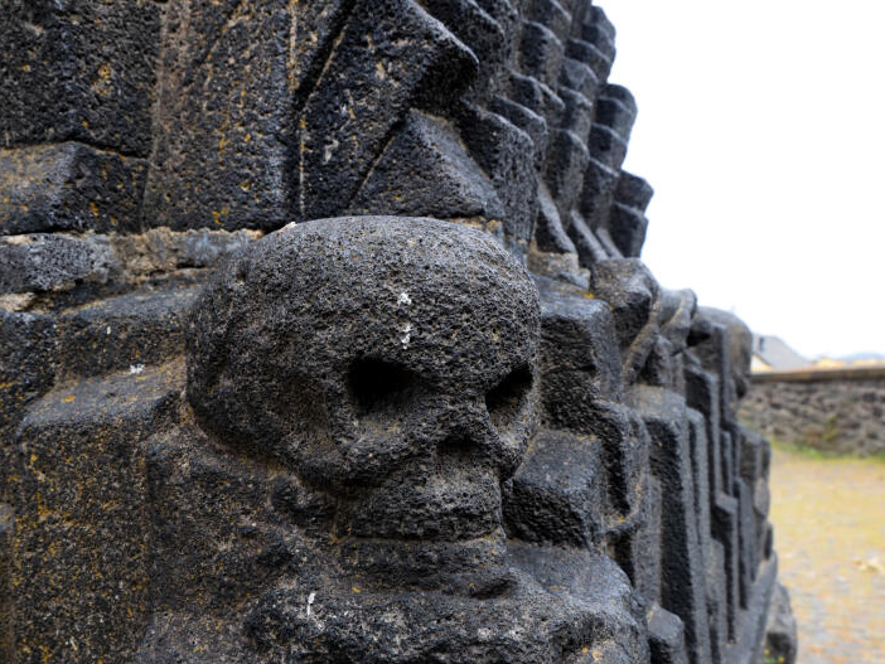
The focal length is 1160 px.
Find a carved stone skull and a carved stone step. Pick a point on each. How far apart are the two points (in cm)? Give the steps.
Carved stone skull: pixel (376, 372), depth: about 59.5 cm
Carved stone step: pixel (87, 536), depth: about 69.9 cm
Gap across the image: about 19.9 cm
Depth gap = 69.9 - 59.5 = 10.4 cm
Straight-line distance = sqrt(gap across the image^2 + depth gap^2) = sqrt(19.9^2 + 10.4^2) = 22.5 cm
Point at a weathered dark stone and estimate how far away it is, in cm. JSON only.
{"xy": [37, 192], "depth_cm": 75.7}
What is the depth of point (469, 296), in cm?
57.8
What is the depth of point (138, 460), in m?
0.678
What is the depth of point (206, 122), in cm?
77.0
